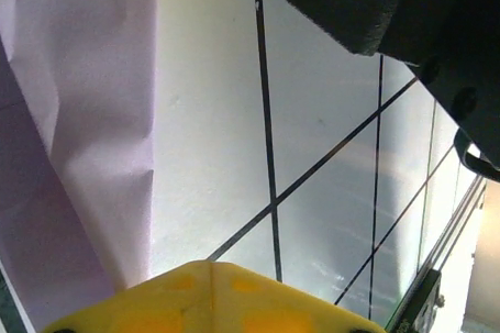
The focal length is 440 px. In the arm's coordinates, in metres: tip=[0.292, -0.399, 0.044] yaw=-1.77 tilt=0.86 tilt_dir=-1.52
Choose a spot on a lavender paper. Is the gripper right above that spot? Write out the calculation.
Lavender paper: at (88, 78)
Spot straight below the gripper: (115, 232)
Error right in the image ~ -0.005 m
Error up in the image ~ 0.042 m
Image right, in the arm's axes = (cos(yaw), sin(yaw)) = (cos(-1.77), sin(-1.77)) = (-0.198, -0.980)
Image up, in the arm's axes = (-sin(yaw), cos(yaw)) = (0.980, -0.198)
Move = error right * image right + error up * image up = -0.005 * (-0.198, -0.980) + 0.042 * (0.980, -0.198) = (0.042, -0.003) m
Goal = tip + move = (0.292, -0.399) + (0.042, -0.003) = (0.334, -0.402) m
Length of the move = sqrt(0.042**2 + (-0.003)**2) = 0.042 m
Lined up (within 0.02 m)? 0.042 >= 0.02, so no
